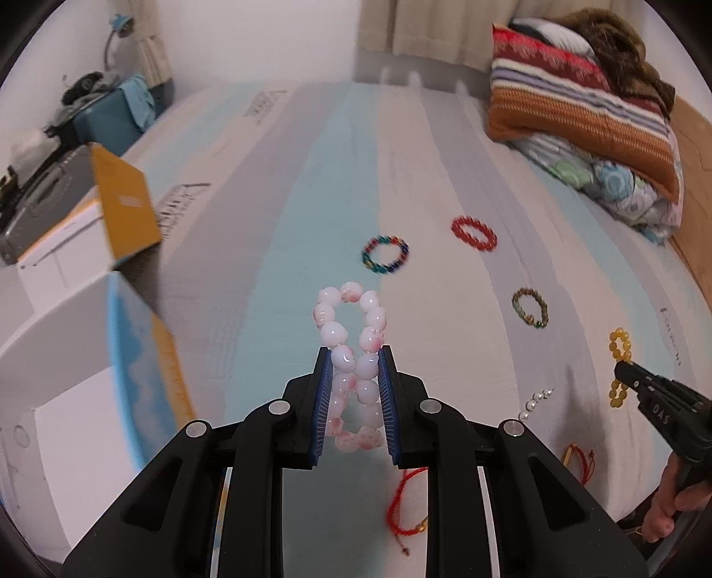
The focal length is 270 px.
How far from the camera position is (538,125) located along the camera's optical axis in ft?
1.754

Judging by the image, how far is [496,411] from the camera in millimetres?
235

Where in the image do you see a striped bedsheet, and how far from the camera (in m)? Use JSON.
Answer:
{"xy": [285, 276], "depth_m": 0.327}

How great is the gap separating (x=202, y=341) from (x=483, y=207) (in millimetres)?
493

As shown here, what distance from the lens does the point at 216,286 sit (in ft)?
1.024

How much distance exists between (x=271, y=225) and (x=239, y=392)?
0.245 m

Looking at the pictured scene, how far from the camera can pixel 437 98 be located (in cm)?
78.9

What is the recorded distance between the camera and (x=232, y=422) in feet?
0.725

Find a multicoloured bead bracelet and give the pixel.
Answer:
(385, 254)

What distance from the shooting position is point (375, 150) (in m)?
0.549

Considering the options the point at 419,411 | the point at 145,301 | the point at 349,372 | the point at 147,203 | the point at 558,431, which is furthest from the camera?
the point at 147,203

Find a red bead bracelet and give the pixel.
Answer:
[474, 234]

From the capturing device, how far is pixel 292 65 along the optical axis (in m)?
0.794

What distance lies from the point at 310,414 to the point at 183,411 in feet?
0.683

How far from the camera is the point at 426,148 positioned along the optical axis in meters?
0.578

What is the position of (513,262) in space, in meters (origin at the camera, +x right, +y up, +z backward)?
(0.241, 0.045, -0.363)

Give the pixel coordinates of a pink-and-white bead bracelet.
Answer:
(352,351)

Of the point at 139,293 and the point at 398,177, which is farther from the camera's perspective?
the point at 398,177

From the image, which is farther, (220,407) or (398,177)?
(398,177)

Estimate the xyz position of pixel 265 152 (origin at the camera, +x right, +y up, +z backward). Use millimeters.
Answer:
(-201, 318, -540)

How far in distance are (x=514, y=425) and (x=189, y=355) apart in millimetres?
301
